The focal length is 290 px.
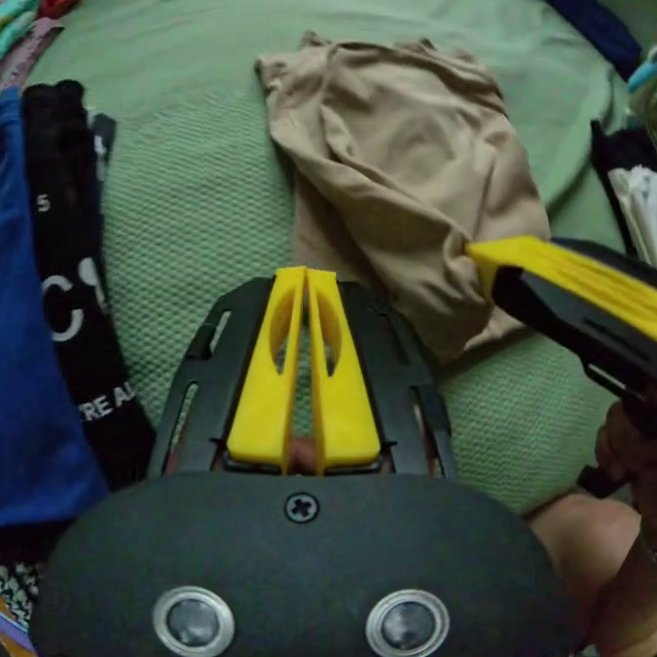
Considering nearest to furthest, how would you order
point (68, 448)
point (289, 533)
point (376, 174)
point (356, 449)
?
point (289, 533) < point (356, 449) < point (68, 448) < point (376, 174)

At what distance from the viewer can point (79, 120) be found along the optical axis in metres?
0.119

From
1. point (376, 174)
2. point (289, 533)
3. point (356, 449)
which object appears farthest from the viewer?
point (376, 174)

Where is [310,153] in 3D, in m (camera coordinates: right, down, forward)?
(-0.012, -0.131, 0.193)

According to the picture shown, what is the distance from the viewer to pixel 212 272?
0.198m

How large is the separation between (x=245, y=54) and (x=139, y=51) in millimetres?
180

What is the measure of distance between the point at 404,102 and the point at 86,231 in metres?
0.276

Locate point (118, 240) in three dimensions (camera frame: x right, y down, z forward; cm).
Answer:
(-17.1, -6.7, 19.0)

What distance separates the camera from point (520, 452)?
0.717 feet

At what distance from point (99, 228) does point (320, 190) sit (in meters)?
0.171

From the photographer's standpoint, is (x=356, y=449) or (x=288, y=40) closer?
(x=356, y=449)

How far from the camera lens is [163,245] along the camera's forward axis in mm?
194

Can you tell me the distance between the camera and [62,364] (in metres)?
0.126

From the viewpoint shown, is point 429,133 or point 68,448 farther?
point 429,133

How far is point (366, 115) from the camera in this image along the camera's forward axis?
0.207 metres

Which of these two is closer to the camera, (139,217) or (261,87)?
(139,217)

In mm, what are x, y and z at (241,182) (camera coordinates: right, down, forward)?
(-70, -117, 208)

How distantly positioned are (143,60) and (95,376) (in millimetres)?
398

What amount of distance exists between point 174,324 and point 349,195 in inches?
6.05

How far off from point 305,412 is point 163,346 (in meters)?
0.113

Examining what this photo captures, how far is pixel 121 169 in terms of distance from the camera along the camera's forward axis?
197mm

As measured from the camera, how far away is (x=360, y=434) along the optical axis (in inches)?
2.81

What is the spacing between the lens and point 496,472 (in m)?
0.215
